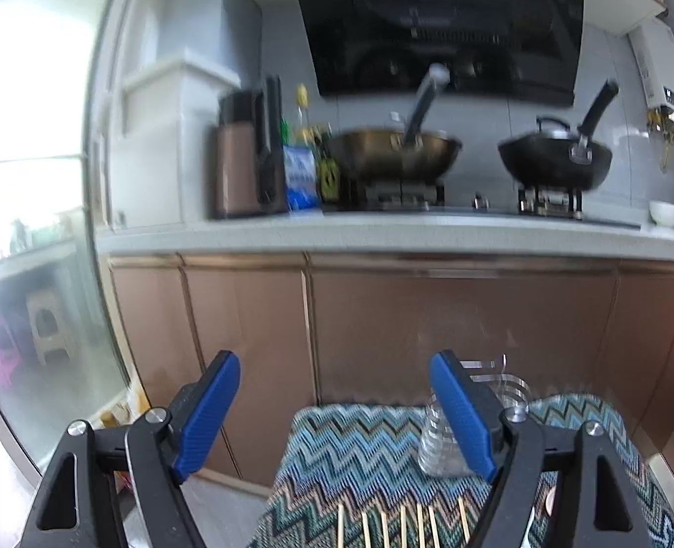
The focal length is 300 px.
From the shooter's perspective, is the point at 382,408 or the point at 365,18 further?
the point at 365,18

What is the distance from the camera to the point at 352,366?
1.684 feet

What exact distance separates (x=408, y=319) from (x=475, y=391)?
0.39 meters

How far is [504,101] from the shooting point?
31.35 inches

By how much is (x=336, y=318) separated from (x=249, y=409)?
31.2 cm

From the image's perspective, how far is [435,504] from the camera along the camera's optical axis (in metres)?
0.30

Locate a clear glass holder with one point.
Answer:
(438, 448)

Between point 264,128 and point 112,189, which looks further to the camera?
point 112,189

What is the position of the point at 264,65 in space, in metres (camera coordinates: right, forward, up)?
(-0.275, 0.923, 0.787)

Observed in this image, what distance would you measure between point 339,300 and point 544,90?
0.97 m

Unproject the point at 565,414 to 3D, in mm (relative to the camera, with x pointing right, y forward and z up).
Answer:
(415, 387, -255)

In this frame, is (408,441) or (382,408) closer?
(408,441)

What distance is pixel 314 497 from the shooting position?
0.33 metres

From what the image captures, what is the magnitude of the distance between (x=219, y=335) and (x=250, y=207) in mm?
255

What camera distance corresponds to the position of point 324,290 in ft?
1.59

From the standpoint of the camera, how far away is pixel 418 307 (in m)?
0.46

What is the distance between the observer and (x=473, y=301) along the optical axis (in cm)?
43.8

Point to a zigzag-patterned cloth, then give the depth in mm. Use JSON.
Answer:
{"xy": [355, 453], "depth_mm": 413}

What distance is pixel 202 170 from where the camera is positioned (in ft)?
1.75
